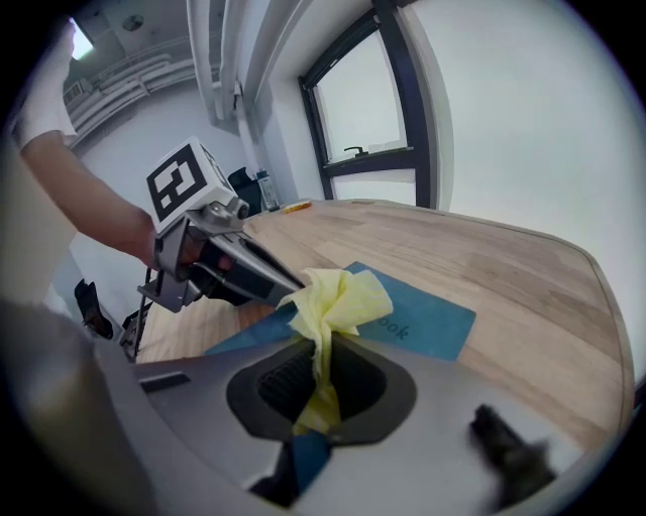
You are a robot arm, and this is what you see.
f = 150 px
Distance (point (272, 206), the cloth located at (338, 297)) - 0.896 m
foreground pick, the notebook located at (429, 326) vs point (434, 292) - The notebook located at (429, 326)
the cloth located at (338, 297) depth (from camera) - 0.110 m
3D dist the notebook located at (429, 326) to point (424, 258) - 0.122 m
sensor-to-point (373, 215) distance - 0.397 m
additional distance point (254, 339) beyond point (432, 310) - 0.031 m
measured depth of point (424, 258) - 0.191 m
